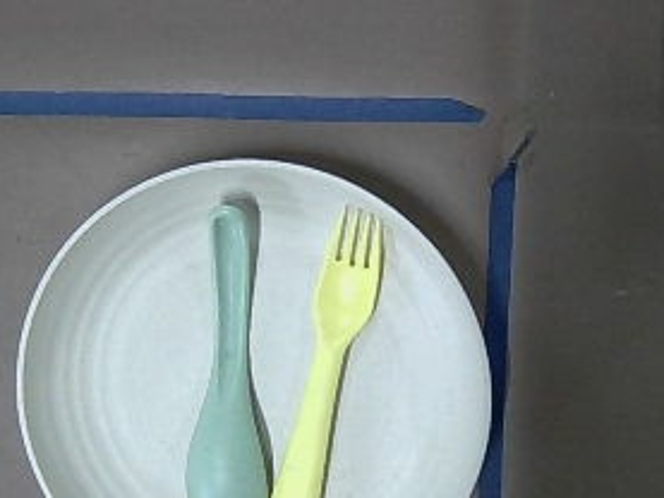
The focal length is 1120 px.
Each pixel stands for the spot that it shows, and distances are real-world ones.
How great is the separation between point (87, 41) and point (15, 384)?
0.154m

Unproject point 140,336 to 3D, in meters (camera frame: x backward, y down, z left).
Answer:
(-0.495, 0.039, 0.084)

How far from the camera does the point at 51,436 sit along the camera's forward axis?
1.638ft

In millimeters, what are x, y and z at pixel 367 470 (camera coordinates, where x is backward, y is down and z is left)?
(-489, 98, -16)

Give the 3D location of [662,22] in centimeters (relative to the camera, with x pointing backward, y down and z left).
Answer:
(-44.8, -9.1, -13.2)

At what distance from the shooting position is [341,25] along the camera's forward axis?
46.6 centimetres

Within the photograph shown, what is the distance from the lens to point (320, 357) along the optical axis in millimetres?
476

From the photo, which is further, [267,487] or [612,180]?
[267,487]

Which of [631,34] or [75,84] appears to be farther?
[75,84]

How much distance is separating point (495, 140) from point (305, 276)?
98 millimetres

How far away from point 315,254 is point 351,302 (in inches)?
1.04

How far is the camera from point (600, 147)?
0.458 metres

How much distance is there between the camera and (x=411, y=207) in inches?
18.59

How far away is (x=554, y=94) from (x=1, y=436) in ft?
0.939

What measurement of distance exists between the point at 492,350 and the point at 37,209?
205 mm

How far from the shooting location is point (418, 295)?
1.551 ft

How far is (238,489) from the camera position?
1.602ft

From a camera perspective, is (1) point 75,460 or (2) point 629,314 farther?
(1) point 75,460

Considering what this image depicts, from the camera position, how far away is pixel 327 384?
0.476 metres

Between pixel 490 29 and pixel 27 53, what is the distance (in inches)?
7.60

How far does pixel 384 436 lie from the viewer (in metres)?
0.486
